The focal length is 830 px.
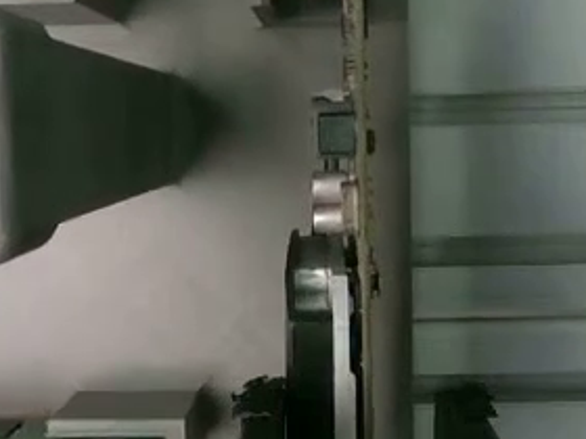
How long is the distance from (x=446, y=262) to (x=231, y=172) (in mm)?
65

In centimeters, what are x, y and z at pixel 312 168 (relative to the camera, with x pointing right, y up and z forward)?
(0.6, 1.4, 22.6)

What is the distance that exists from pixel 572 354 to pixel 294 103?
0.105m

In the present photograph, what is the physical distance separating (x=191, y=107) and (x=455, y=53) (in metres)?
0.074

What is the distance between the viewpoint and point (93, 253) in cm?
23.2

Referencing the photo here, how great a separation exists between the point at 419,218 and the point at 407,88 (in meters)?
0.036

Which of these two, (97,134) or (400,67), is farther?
(400,67)

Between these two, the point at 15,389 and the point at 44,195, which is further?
the point at 15,389

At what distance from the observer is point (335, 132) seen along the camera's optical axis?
149mm

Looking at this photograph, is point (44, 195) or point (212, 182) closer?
point (44, 195)

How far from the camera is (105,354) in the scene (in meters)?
0.235

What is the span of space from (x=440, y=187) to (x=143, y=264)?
0.280ft

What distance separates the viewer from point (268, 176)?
0.227 m

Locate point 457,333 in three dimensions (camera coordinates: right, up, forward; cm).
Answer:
(4.6, -3.2, 23.4)

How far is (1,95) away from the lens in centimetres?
8.8

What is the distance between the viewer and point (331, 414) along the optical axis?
0.491 ft

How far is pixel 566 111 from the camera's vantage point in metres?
0.223

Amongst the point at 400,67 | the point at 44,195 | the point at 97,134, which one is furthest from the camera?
the point at 400,67

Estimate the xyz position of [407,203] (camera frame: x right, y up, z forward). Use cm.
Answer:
(3.1, 0.4, 22.6)

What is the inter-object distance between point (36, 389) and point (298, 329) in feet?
0.384

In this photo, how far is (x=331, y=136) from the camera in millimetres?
150

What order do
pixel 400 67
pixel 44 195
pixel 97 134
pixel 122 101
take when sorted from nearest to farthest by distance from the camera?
pixel 44 195
pixel 97 134
pixel 122 101
pixel 400 67

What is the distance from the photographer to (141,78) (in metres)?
0.174
